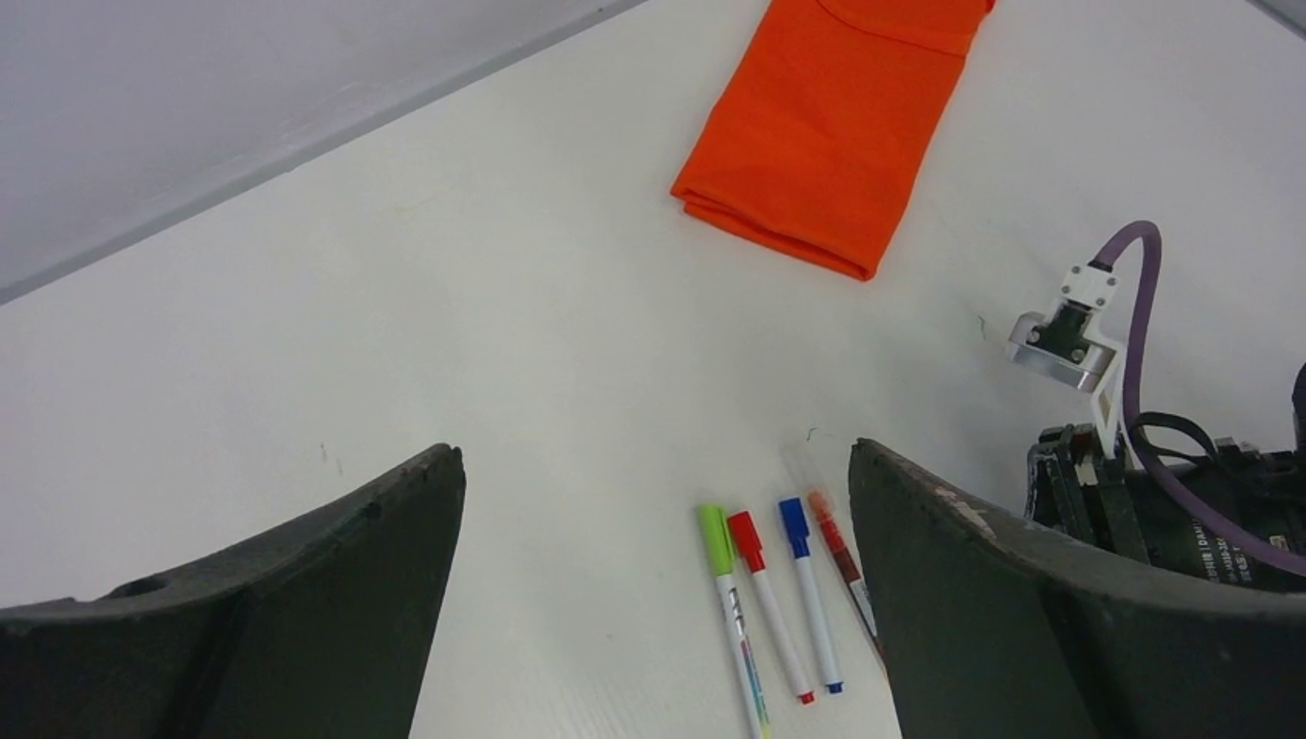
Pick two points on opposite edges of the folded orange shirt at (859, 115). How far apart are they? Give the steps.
Physical size ≈ 15.1 cm
Edge pixels: (740, 64), (928, 145)
Size in the image = √((928 - 740)² + (145 - 64)²) = 205 px
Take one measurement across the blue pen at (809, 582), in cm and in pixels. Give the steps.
Physical size ≈ 10.4 cm
Edge pixels: (789, 497), (837, 693)
Size in the image = √((837 - 789)² + (693 - 497)²) = 202 px
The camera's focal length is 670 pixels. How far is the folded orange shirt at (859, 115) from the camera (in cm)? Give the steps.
Distance from the camera = focal length · physical size / size in the image = 670 · 15.1 / 205 = 49.4 cm
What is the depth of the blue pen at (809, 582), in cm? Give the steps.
Distance from the camera = focal length · physical size / size in the image = 670 · 10.4 / 202 = 34.5 cm
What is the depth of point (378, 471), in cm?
41.6
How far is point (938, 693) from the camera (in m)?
0.099
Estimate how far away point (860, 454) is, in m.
0.142
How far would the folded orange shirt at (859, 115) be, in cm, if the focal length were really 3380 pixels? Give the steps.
Distance from the camera = focal length · physical size / size in the image = 3380 · 15.1 / 205 = 249.0 cm
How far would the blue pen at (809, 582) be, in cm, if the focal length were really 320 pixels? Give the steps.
Distance from the camera = focal length · physical size / size in the image = 320 · 10.4 / 202 = 16.5 cm
